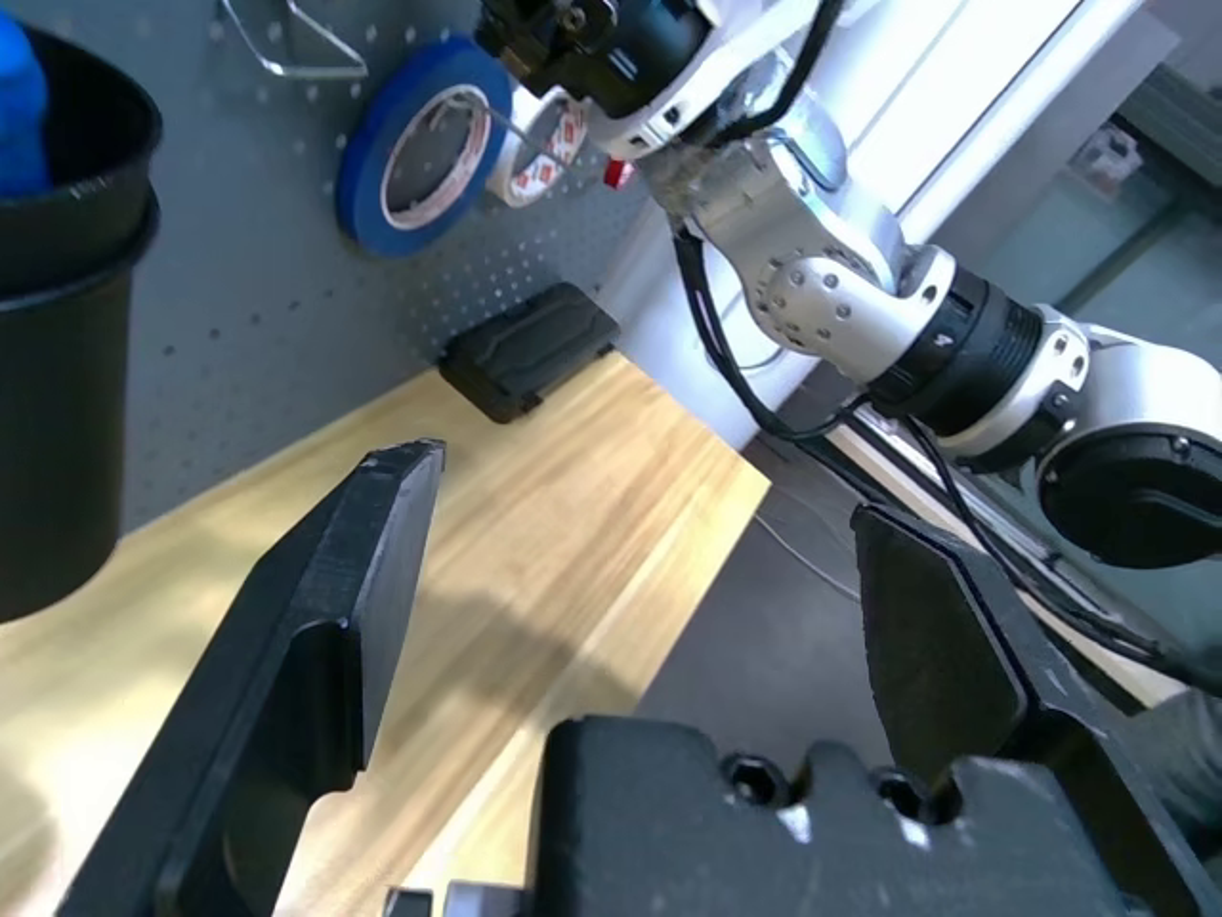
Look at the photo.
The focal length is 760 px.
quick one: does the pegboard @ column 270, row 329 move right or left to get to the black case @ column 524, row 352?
right
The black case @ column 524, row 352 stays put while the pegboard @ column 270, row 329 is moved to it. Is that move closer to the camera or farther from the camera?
farther
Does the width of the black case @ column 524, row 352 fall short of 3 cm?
no
